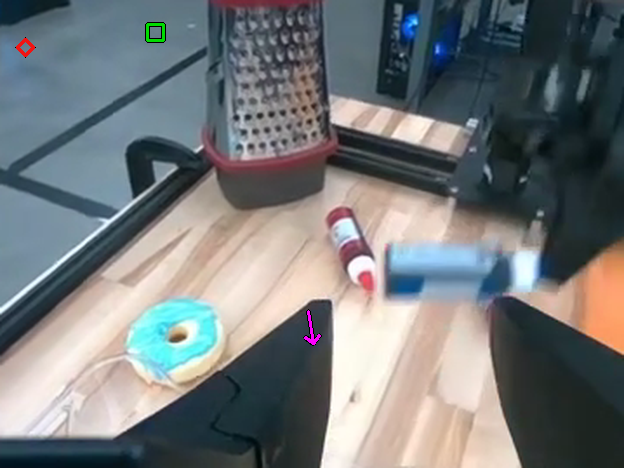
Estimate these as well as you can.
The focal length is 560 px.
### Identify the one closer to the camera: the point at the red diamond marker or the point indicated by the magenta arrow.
The point indicated by the magenta arrow is in front.

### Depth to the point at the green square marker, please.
Roughly 348.6 cm from the viewpoint.

